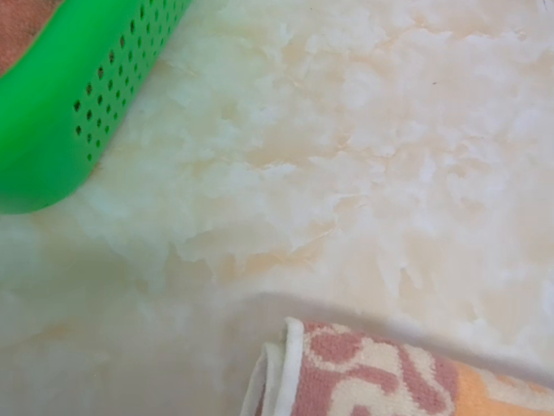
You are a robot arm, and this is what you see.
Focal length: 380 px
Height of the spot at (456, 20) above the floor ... 0.0 in
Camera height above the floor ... 6.9 in
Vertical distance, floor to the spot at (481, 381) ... 0.7 in
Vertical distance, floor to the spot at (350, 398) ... 0.9 in
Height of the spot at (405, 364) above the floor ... 0.9 in
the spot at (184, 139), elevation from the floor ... 0.0 in
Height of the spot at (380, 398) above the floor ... 0.8 in
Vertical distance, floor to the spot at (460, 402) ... 0.8 in
